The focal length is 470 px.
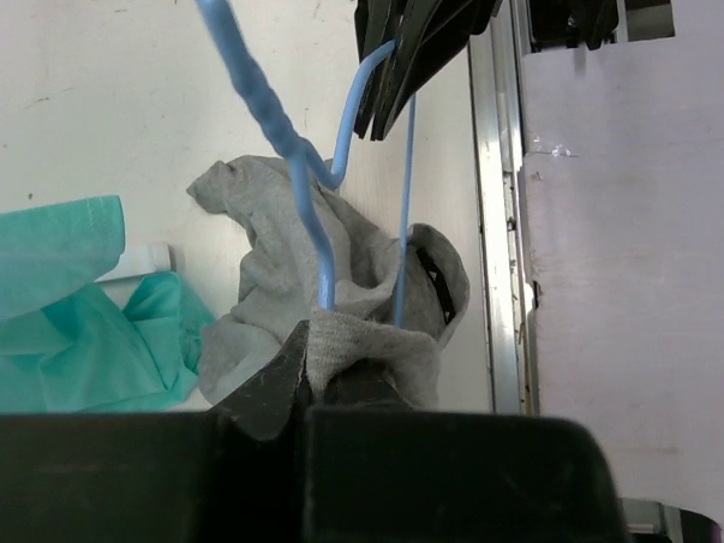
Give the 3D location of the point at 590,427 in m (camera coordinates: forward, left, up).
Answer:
(0.382, -0.185, -0.126)

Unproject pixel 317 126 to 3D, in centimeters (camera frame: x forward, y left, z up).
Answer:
(45.6, 4.3, 13.9)

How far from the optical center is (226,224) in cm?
46.2

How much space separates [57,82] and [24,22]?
9.3 cm

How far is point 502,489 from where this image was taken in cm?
3.2

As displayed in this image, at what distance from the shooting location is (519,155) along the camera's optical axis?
419 mm

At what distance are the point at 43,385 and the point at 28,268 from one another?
24.9 centimetres

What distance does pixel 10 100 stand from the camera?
52.9cm

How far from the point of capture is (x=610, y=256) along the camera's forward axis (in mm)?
394

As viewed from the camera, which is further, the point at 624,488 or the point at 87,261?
the point at 624,488

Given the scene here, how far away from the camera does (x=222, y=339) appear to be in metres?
0.404

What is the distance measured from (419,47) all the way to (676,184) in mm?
318

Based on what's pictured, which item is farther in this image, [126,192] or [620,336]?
[126,192]

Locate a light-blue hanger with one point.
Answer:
(317, 230)

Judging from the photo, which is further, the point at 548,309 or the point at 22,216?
the point at 548,309

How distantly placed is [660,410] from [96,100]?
0.620m

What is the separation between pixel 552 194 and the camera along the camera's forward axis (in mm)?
407

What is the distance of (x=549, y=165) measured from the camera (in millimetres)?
410
